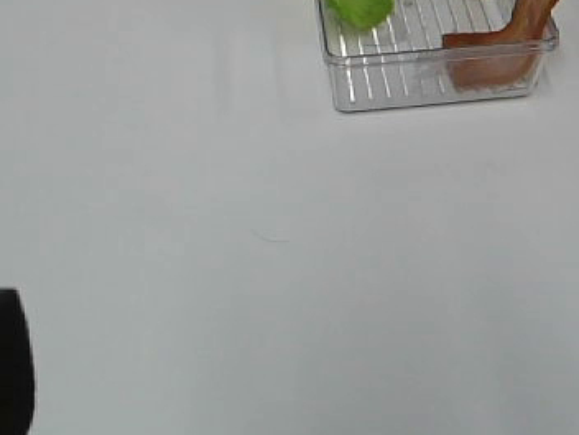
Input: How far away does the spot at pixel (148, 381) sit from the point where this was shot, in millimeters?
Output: About 385 mm
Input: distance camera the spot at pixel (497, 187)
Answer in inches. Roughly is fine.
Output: About 17 in
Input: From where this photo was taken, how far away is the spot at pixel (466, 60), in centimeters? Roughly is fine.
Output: About 45 cm
